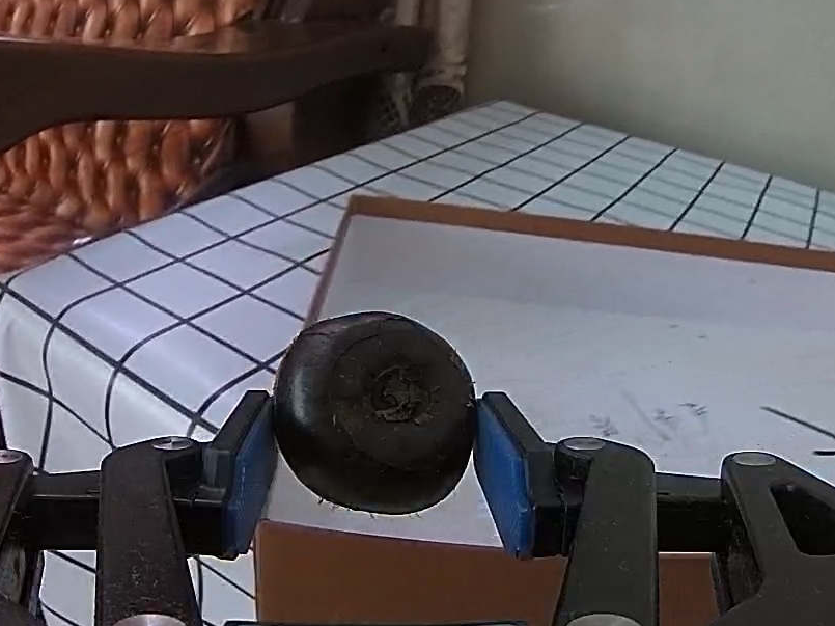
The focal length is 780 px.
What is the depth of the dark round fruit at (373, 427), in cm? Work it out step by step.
Physical size ~ 3.8 cm
Opposite edges: (369, 510), (380, 313)
Apparent size = sqrt((380 - 369)**2 + (510 - 313)**2) = 197 px
Depth = focal length * physical size / apparent size = 780 * 3.8 / 197 = 15.0 cm
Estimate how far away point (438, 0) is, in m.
0.79
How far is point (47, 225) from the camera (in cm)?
78.1
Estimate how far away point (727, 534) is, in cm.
8.3
